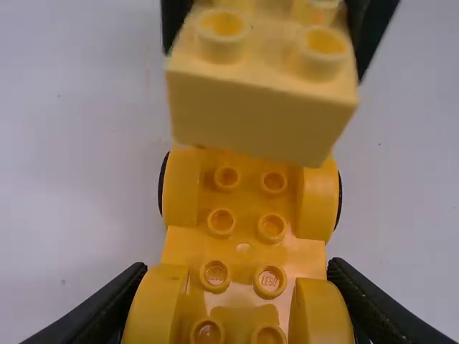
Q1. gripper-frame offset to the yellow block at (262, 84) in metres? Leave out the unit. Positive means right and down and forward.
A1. 0.004, -0.066, -0.021

